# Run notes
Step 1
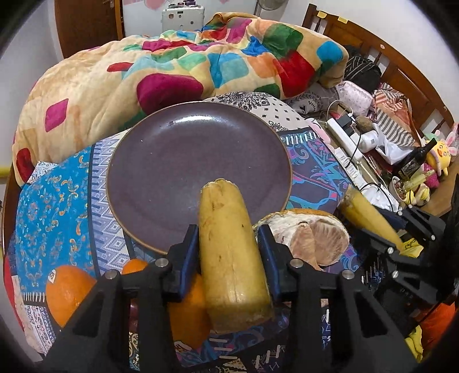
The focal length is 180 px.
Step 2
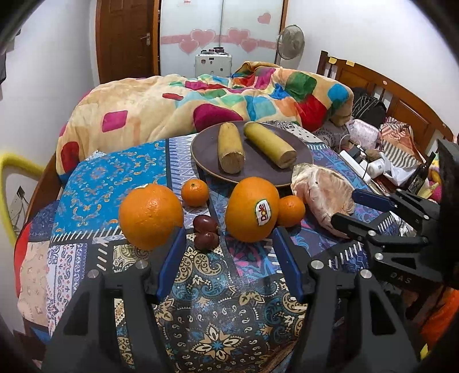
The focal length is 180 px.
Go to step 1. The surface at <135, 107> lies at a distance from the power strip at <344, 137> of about 62.6 centimeters.
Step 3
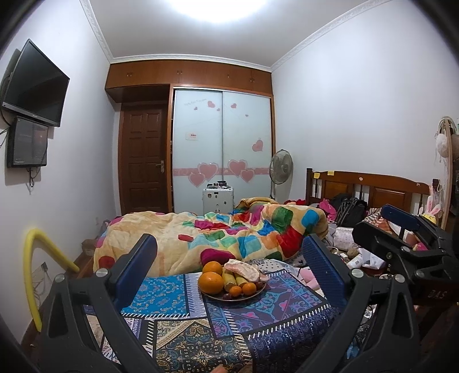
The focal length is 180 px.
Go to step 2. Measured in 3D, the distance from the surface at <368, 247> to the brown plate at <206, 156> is 23.6 centimeters.
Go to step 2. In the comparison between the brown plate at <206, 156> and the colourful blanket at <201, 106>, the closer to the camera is the brown plate.
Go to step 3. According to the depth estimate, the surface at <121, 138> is 246.9 centimeters from the camera.
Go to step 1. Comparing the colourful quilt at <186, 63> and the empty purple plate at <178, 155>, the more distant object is the colourful quilt.
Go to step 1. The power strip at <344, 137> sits 50.2 centimeters from the camera.
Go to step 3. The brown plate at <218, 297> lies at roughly 38.2 centimeters from the camera.
